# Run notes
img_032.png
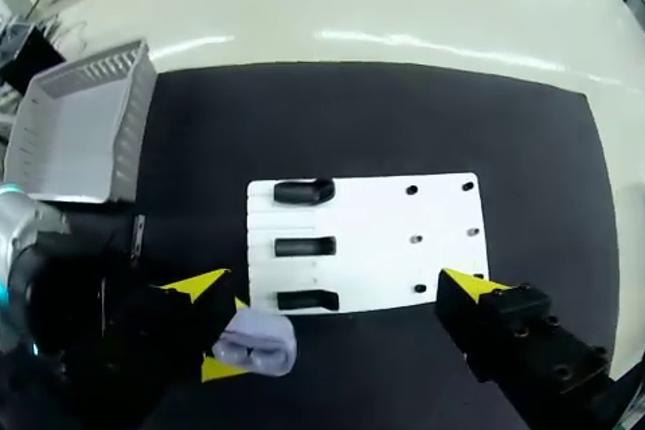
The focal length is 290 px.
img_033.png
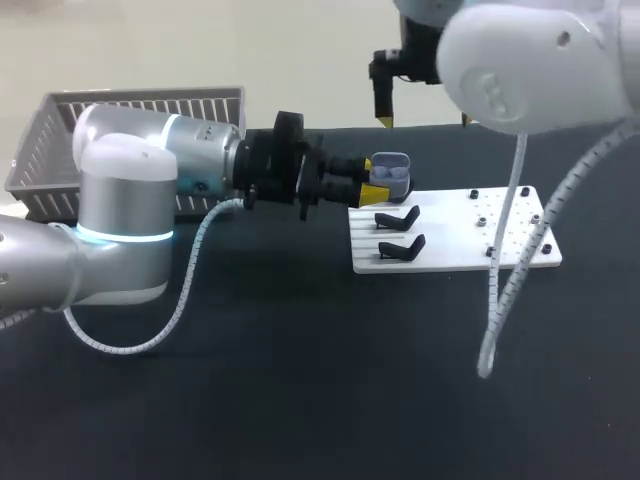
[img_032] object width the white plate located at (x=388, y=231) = 15.9 cm
